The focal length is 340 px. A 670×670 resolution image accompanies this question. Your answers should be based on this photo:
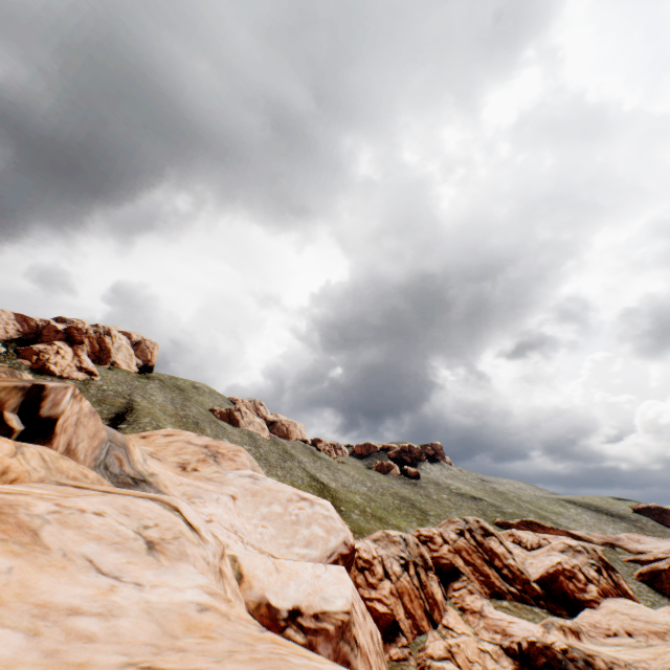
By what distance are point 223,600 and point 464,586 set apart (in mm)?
46723

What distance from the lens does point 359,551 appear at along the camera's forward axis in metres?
34.4

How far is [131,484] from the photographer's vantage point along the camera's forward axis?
13406 mm

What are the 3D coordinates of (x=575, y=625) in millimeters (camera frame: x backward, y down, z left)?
(-34469, 29891, -24721)

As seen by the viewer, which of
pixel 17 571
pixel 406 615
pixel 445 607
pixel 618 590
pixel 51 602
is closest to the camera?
pixel 51 602

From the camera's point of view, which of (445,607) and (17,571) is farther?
(445,607)

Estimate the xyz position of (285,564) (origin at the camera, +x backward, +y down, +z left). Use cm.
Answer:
(-1130, 775, 168)

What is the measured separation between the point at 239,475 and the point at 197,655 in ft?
62.8

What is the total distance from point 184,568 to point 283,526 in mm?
12718

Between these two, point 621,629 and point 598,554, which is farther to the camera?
point 598,554

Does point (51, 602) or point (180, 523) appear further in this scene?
point (180, 523)

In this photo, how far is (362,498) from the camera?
6725 cm

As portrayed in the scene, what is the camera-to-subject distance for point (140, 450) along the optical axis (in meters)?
17.1

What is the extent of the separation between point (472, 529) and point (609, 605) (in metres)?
16.1

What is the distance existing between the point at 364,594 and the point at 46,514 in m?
34.3

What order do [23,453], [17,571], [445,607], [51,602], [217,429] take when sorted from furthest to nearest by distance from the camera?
[217,429] > [445,607] > [23,453] > [17,571] > [51,602]

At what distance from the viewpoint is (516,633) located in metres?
31.8

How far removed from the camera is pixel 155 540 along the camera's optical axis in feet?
21.3

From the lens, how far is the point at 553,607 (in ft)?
133

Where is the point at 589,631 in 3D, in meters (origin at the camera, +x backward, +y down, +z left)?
(-36.16, 32.03, -27.51)

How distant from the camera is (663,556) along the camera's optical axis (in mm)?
57031

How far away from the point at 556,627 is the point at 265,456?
56075mm

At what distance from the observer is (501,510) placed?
7712 cm
